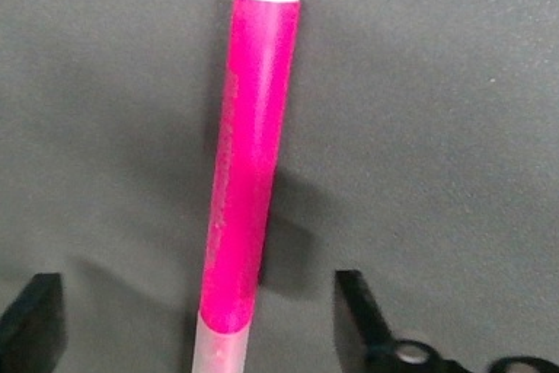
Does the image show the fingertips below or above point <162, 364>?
Above

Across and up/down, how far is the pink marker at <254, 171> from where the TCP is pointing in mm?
Right 15 mm and up 48 mm

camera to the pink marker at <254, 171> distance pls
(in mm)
About 137 mm

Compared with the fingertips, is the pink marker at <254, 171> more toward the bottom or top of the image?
Top

